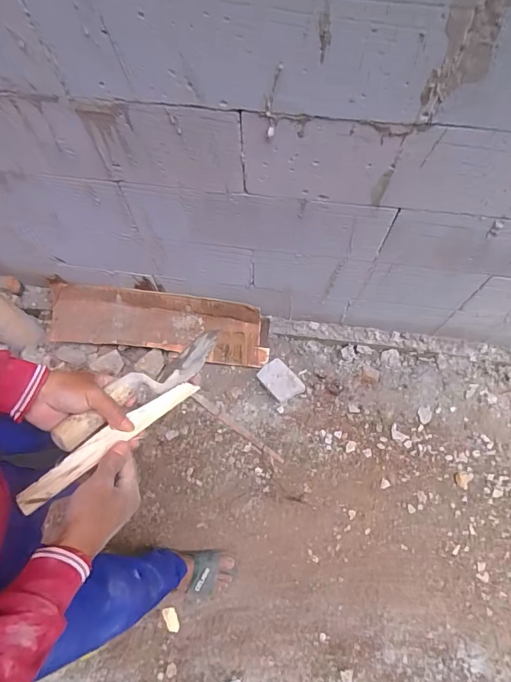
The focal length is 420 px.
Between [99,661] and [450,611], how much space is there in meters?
0.97

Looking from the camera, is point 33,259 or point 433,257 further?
point 33,259

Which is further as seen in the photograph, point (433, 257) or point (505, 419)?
point (505, 419)

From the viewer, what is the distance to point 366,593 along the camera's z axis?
1.19 meters

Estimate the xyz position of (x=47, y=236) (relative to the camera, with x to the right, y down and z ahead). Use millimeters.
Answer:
(-572, -286, 1152)

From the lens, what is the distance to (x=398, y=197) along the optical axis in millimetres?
839

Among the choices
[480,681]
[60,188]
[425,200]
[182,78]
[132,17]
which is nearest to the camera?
[132,17]

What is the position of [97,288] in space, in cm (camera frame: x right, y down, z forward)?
(-53.0, -17.6, 140.9)

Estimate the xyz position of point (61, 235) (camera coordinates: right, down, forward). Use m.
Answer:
(-0.528, -0.287, 1.138)

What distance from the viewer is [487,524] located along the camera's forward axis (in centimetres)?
123.9

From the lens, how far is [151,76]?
656mm

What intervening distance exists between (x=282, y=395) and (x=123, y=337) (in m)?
0.56

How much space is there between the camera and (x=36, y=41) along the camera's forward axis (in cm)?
62.6

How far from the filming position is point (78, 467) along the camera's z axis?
0.49 meters

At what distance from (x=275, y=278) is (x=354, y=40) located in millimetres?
696

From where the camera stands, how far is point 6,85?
70.5cm

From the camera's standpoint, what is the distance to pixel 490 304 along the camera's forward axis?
1159 millimetres

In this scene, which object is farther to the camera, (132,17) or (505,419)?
(505,419)

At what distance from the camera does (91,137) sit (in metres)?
0.80

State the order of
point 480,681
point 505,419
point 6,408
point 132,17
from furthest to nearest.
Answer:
1. point 505,419
2. point 480,681
3. point 132,17
4. point 6,408

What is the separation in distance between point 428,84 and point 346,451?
1009 mm

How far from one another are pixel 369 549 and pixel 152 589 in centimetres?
66.5

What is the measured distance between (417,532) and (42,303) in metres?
1.44
